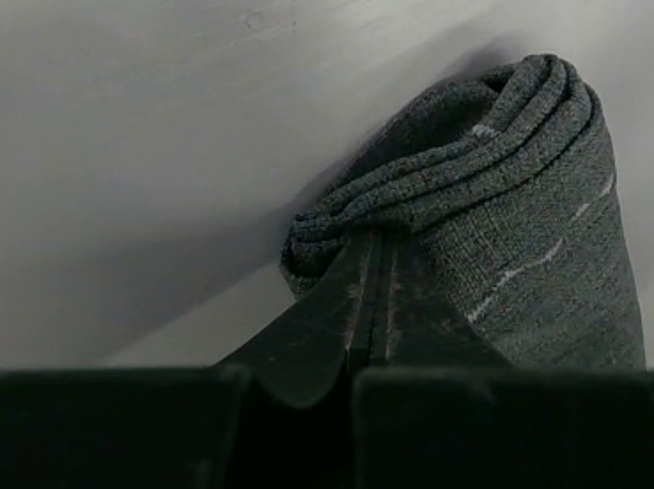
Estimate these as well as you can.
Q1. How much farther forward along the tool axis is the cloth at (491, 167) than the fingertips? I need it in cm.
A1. 0.8 centimeters

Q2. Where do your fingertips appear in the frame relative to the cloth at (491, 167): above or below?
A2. below

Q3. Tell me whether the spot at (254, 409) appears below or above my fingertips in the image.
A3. below

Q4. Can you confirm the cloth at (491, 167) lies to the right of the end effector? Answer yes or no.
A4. yes

